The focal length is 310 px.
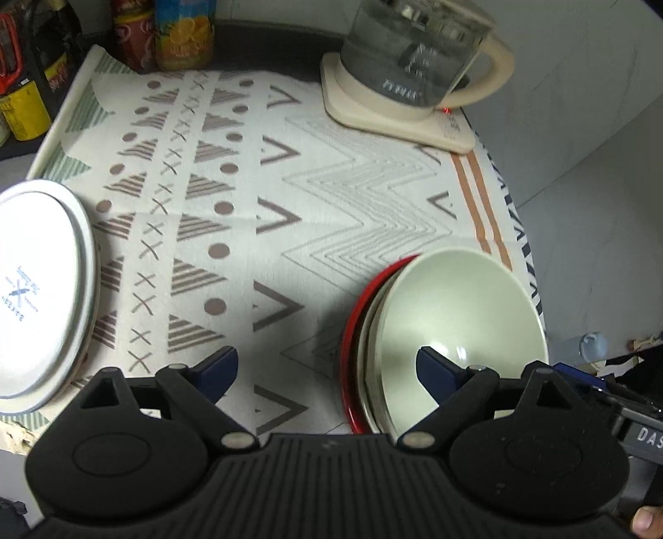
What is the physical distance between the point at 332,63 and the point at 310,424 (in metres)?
0.433

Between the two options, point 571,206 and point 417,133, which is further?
point 571,206

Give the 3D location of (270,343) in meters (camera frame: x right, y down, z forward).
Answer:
(-0.046, 0.054, 0.237)

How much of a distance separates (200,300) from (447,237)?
0.853 ft

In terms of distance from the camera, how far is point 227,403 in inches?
8.36

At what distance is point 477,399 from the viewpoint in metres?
0.075

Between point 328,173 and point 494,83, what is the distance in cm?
26.6

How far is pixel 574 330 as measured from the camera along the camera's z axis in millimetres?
710

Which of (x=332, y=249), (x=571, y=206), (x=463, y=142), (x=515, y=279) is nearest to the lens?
(x=515, y=279)

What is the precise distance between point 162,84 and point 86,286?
0.279m

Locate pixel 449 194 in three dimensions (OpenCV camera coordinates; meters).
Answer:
(0.151, -0.102, 0.355)

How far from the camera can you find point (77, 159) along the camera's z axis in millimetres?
233

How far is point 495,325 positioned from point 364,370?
0.373 feet

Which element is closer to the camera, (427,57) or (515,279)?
(515,279)

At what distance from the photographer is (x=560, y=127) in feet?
1.780

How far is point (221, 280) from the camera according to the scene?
0.790ft

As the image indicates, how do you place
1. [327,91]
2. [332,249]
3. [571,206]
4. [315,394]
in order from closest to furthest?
1. [315,394]
2. [332,249]
3. [327,91]
4. [571,206]

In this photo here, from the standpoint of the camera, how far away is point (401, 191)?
32.6 cm

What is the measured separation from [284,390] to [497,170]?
16.77 inches

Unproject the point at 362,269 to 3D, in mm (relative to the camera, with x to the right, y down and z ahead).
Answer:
(31, -6, 280)

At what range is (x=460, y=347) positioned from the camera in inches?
8.39

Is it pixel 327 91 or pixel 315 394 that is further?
pixel 327 91

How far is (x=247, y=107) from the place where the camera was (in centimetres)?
30.9
